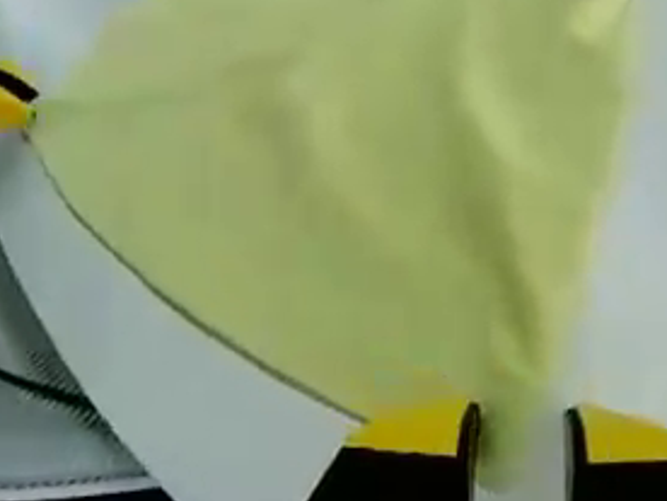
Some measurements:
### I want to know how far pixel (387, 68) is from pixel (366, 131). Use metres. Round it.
About 0.03 metres.

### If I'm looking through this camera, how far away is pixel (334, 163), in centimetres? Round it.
About 18 centimetres.

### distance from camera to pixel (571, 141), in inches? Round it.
About 6 inches.

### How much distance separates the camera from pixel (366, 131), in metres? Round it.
About 0.18 metres.

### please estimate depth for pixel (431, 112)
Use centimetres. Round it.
About 17 centimetres.

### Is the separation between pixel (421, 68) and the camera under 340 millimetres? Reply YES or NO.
YES.

